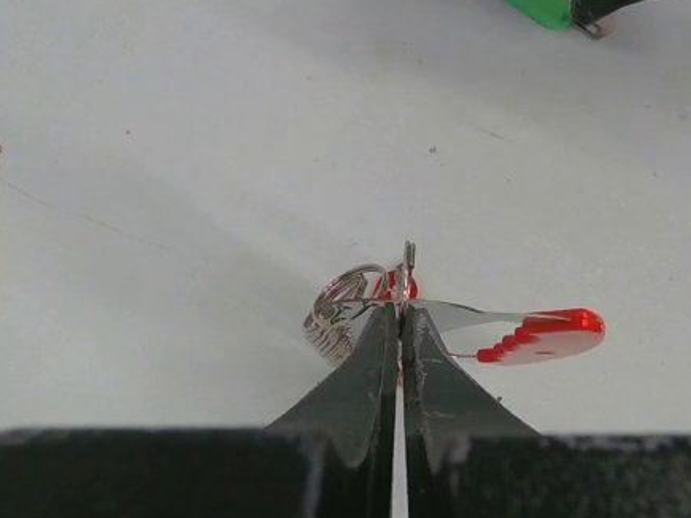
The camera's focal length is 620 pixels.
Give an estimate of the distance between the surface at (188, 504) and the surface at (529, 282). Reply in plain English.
In the real scene, the surface at (188, 504) and the surface at (529, 282) are separated by 0.313 m, point to point.
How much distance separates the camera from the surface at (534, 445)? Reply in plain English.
The camera depth at the surface at (534, 445) is 0.033 m.
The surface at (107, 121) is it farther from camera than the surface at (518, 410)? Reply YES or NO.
YES
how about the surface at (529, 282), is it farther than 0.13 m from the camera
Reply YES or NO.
YES
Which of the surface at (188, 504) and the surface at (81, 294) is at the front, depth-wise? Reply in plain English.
Of the surface at (81, 294) and the surface at (188, 504), the one nearer the lens is the surface at (188, 504).
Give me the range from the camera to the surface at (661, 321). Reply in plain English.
In camera coordinates, the surface at (661, 321) has a depth of 0.312 m.
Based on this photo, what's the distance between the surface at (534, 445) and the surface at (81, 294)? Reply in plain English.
The vector from the surface at (534, 445) to the surface at (81, 294) has a length of 0.365 m.
